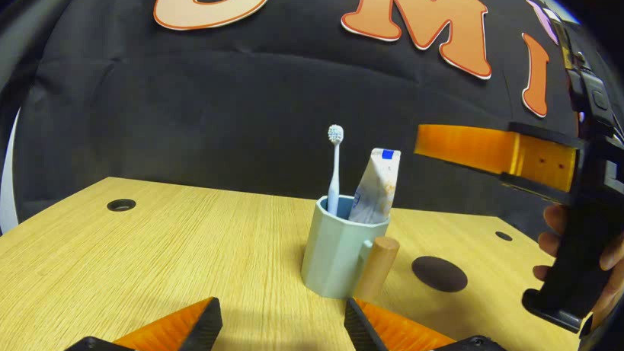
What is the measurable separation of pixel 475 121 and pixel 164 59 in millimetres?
739

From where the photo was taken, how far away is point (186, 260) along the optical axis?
0.260 m

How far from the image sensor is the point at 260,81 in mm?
434

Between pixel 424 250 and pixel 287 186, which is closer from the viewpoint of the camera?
pixel 424 250

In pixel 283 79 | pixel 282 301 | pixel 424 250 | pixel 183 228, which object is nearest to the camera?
pixel 282 301

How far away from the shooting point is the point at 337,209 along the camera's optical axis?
0.274 meters

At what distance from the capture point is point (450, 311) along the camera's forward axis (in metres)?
0.225

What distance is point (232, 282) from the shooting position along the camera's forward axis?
0.240 meters

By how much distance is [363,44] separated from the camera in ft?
1.372

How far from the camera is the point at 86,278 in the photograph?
166 millimetres

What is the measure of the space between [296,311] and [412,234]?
0.313 m

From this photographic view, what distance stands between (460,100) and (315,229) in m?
0.526

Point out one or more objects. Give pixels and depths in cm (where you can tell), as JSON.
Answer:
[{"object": "dark round coaster", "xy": [439, 273], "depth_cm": 30.8}, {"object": "wooden handle", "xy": [375, 267], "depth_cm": 17.9}, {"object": "wooden desktop", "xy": [149, 253], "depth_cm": 25.3}, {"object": "white toothpaste tube", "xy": [375, 184], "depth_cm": 21.6}, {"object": "white toothbrush", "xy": [334, 169]}, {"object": "pale blue-grey cup", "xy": [335, 250], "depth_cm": 22.1}]

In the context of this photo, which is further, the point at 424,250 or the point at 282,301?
the point at 424,250

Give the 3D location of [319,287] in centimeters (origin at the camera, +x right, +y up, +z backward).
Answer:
(1.2, -13.8, -24.1)

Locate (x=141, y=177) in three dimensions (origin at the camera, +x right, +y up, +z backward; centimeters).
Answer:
(-40.8, 0.5, -48.3)

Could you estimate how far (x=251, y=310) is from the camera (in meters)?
0.205

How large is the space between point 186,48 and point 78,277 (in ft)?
1.622
